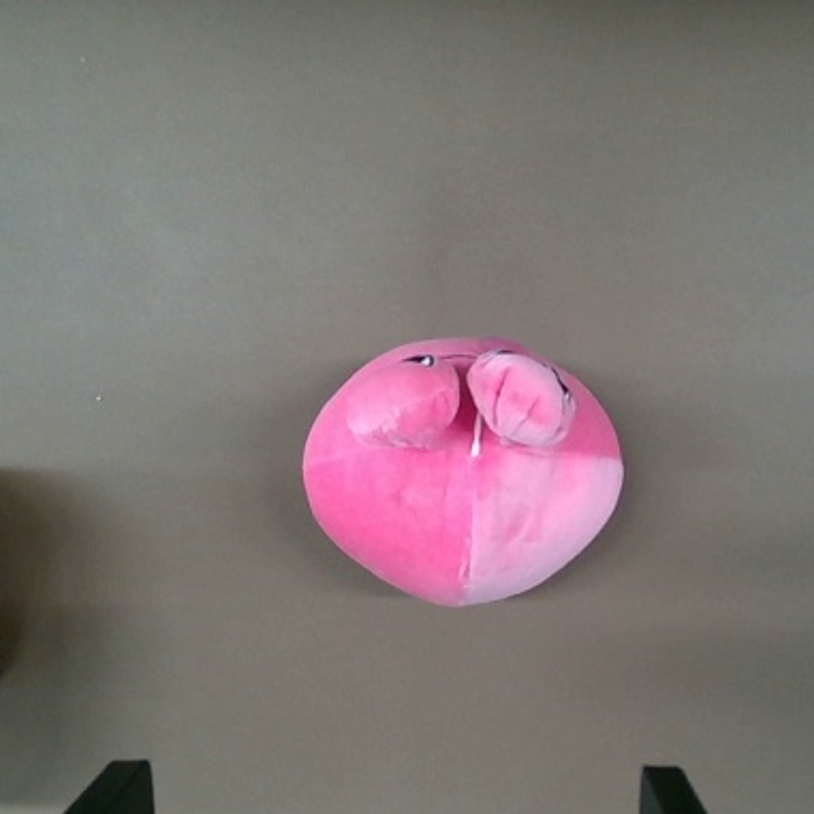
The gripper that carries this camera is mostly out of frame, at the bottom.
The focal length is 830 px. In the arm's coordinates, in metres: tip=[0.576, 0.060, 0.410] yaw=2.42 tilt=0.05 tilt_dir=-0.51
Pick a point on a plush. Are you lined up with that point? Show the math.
Plush: at (462, 462)
Spot straight below the gripper: (459, 533)
Offset right in the picture ≈ 0.002 m
Offset up in the picture ≈ 0.038 m
Picture right, in the arm's axes = (cos(yaw), sin(yaw)) = (cos(2.42), sin(2.42)) = (-0.751, 0.661)
Picture up, in the arm's axes = (-sin(yaw), cos(yaw)) = (-0.661, -0.751)
Move = offset right × picture right + offset up × picture up = 0.002 × (-0.751, 0.661) + 0.038 × (-0.661, -0.751) = (-0.027, -0.027) m
New position = tip + move = (0.576, 0.060) + (-0.027, -0.027) = (0.549, 0.033) m
Length of the move = √((-0.027)² + (-0.027)²) = 0.038 m
Lined up (within 0.02 m)? 0.038 ≥ 0.02, so no
